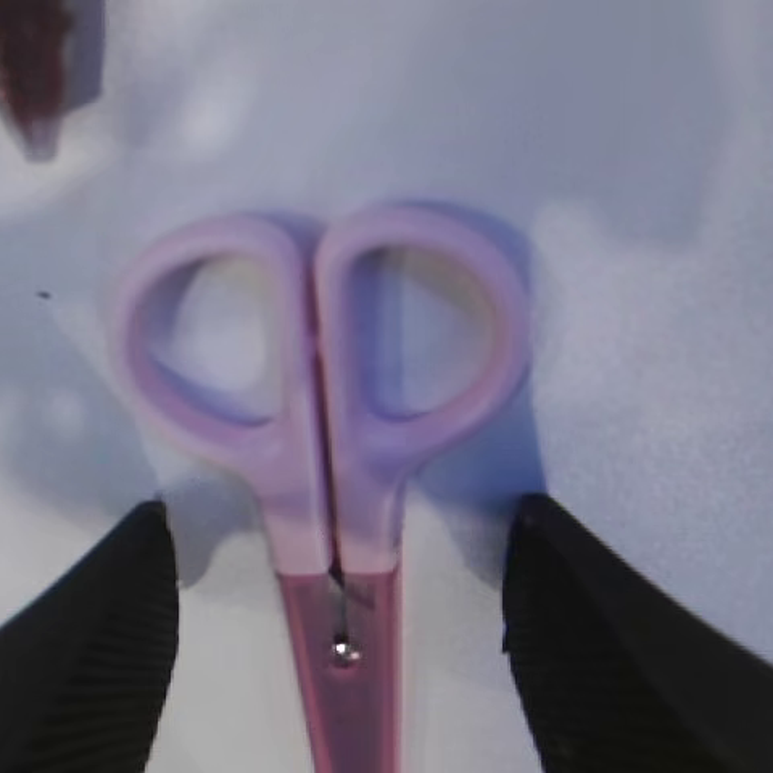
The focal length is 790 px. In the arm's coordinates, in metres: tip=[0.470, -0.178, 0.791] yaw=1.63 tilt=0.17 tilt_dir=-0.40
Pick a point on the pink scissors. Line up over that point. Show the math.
Pink scissors: at (329, 462)
Spot straight below the gripper: (336, 521)
Error right in the picture ≈ -0.001 m
Error up in the picture ≈ 0.014 m
Picture right, in the arm's axes = (cos(yaw), sin(yaw)) = (cos(1.63), sin(1.63)) = (-0.059, 0.998)
Picture up, in the arm's axes = (-sin(yaw), cos(yaw)) = (-0.998, -0.059)
Move = error right × picture right + error up × picture up = -0.001 × (-0.059, 0.998) + 0.014 × (-0.998, -0.059) = (-0.014, -0.002) m
New position = tip + move = (0.470, -0.178) + (-0.014, -0.002) = (0.456, -0.180) m
Length of the move = √((-0.014)² + (-0.002)²) = 0.014 m
Lined up already (within 0.02 m)? 0.014 < 0.02, so yes
